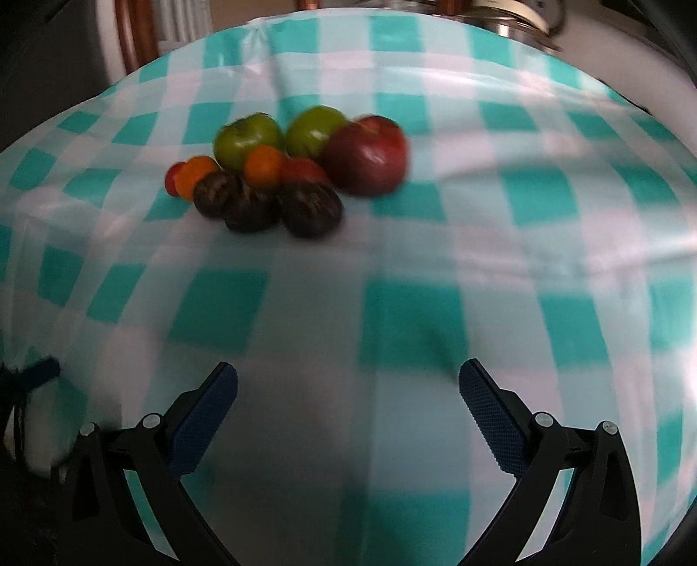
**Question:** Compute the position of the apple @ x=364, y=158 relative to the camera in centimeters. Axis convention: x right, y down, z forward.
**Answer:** [1.0, -8.9, 16.6]

